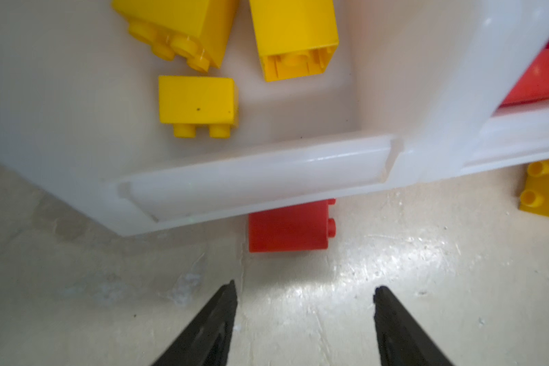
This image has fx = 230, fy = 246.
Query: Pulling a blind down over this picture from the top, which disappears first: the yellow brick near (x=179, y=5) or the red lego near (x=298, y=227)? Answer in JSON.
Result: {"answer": "the yellow brick"}
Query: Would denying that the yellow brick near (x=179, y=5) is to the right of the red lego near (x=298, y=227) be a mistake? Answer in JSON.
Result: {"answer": "no"}
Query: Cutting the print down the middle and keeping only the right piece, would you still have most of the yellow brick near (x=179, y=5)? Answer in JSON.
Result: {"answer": "no"}
